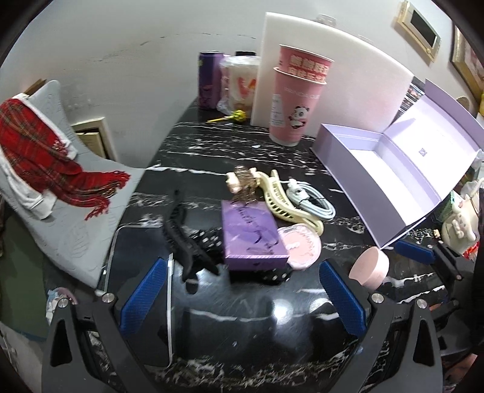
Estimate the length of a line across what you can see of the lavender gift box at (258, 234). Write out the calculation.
Physical span ~ 4.8 cm
Opposite edges: (223, 236), (278, 233)
Apparent span = sqrt((278 - 223)**2 + (236 - 233)**2) = 55 px
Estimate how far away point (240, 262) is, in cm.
13.5
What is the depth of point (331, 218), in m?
0.20
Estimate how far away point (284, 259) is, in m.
0.14
